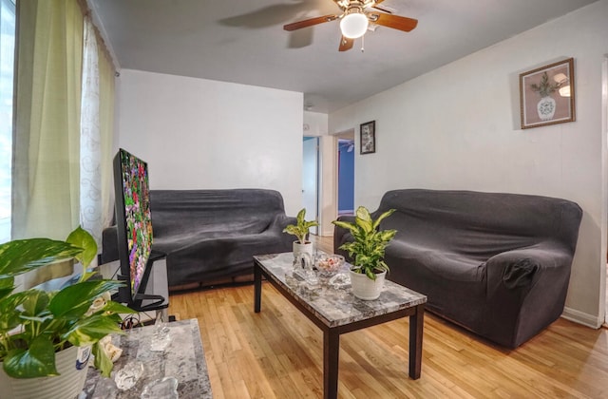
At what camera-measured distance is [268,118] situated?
4125mm

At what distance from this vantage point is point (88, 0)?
2053mm

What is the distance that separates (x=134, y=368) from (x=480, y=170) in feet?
10.4

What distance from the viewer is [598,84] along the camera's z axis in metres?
2.03

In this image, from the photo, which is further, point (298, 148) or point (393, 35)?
point (298, 148)

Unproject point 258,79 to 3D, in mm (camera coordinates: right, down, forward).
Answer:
(-599, -1596, 3701)

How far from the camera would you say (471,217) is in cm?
254

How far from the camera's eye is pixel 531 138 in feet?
7.93

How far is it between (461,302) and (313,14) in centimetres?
245

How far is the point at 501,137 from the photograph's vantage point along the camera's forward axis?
8.68 ft

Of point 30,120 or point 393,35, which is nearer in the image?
point 30,120

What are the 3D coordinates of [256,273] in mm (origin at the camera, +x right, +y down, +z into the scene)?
(-382, 598, 2266)

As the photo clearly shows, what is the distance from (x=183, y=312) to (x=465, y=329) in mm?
2157

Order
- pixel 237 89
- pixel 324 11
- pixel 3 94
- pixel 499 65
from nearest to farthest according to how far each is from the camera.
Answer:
1. pixel 3 94
2. pixel 324 11
3. pixel 499 65
4. pixel 237 89

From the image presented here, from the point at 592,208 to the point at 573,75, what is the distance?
40.3 inches

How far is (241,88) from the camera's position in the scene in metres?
3.94

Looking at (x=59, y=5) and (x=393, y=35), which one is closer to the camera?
(x=59, y=5)

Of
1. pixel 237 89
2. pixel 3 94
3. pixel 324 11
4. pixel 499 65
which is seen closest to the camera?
pixel 3 94

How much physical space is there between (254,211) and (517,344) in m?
2.89

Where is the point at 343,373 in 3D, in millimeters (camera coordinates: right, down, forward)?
(220, 974, 1558)

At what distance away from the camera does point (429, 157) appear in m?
3.37

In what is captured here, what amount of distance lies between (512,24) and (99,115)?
349 centimetres

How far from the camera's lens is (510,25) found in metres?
2.33
